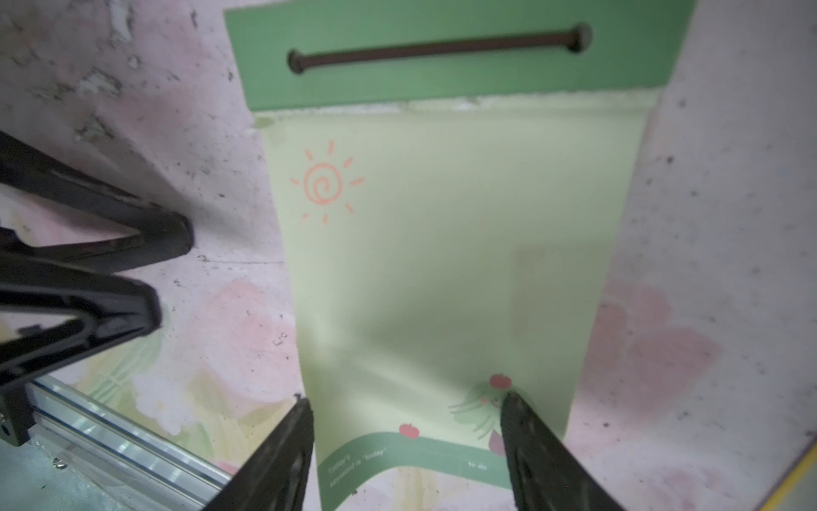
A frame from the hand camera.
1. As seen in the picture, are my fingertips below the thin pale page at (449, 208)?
yes
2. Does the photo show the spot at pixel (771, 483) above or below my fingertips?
below
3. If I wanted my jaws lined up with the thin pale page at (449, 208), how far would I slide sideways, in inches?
right 0.4 in
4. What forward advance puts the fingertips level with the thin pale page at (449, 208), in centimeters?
about 0.8 cm
